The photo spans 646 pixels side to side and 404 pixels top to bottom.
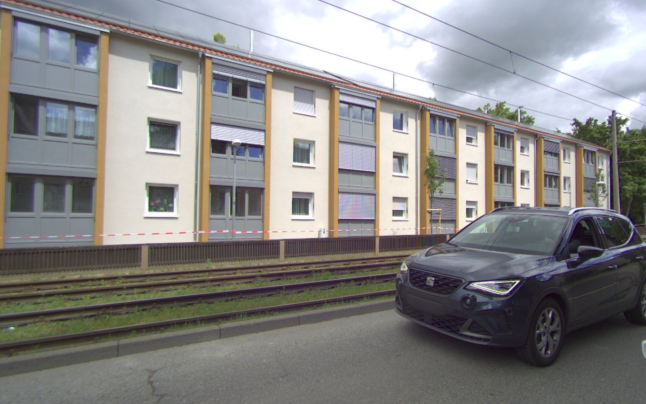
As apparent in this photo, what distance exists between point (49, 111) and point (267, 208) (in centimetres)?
898

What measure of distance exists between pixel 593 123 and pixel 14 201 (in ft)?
165

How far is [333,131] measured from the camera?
1852 cm

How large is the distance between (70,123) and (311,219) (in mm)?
10887

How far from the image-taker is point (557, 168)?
97.8 feet

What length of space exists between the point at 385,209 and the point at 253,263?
40.7 feet

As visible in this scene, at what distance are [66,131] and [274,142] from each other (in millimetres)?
8352

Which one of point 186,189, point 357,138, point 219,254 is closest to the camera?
point 219,254

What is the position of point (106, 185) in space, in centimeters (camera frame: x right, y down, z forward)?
(-856, -64, 1366)

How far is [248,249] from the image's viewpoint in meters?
10.7

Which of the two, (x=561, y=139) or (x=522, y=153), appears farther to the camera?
(x=561, y=139)

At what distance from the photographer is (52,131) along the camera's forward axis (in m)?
12.5

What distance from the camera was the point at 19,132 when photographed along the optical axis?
12.1 m

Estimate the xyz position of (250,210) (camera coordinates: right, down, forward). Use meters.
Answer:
(-3.76, 0.42, 17.81)

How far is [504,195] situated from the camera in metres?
25.8

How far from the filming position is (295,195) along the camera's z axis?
18.0 m

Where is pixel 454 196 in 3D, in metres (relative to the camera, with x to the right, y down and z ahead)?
(8.82, -0.33, 23.02)

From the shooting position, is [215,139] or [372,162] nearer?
[215,139]

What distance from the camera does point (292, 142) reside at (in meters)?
18.3

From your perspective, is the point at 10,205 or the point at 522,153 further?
the point at 522,153

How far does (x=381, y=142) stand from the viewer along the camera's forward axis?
20678mm

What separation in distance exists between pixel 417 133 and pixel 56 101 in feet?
60.9

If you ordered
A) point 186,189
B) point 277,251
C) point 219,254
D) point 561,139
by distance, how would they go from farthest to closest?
1. point 561,139
2. point 186,189
3. point 277,251
4. point 219,254
